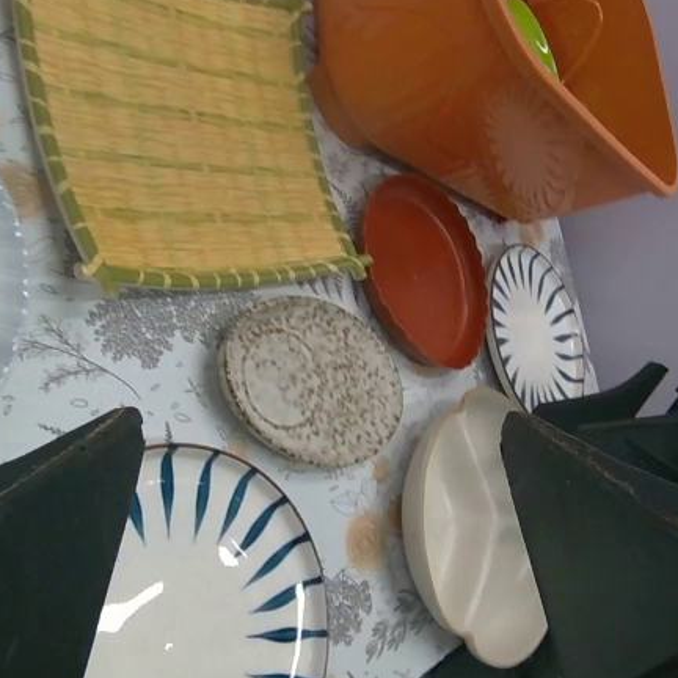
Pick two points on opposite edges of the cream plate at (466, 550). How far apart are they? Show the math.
Actual size ≈ 18.3 cm
Edge pixels: (454, 410), (485, 661)
Size in the image = sqrt((485 - 454)^2 + (661 - 410)^2) = 253 px
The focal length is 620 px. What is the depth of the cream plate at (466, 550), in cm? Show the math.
Depth = focal length * actual size / size in the image = 620 * 18.3 / 253 = 44.8 cm
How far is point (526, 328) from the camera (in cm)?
67.0
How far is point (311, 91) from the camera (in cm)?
48.5
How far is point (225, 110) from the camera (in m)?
0.408
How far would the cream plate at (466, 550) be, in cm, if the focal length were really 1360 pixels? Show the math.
Depth = focal length * actual size / size in the image = 1360 * 18.3 / 253 = 98.4 cm
